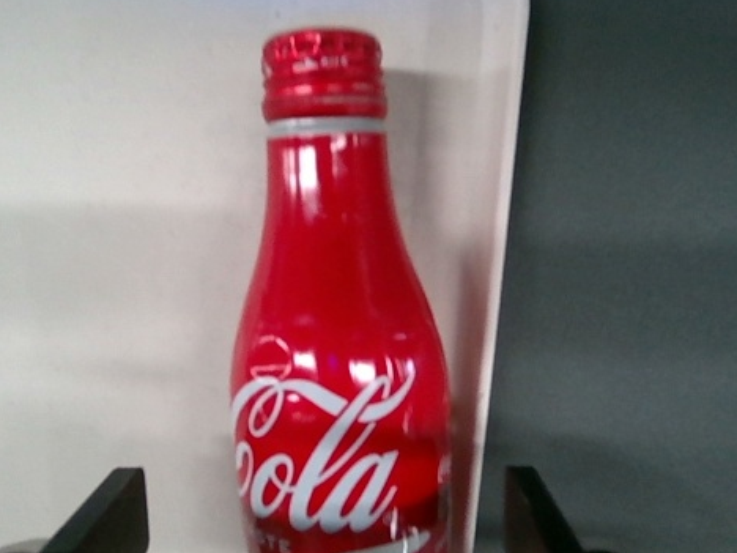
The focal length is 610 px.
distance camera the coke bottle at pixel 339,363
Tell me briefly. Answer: It's about 13.5 centimeters away.
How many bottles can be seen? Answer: One bottle
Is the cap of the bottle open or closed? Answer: Closed
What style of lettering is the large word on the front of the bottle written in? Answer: White flowing script
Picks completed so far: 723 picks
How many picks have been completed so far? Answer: 723 picks
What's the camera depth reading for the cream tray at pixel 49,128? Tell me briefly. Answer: I'd estimate 17.8 centimeters.
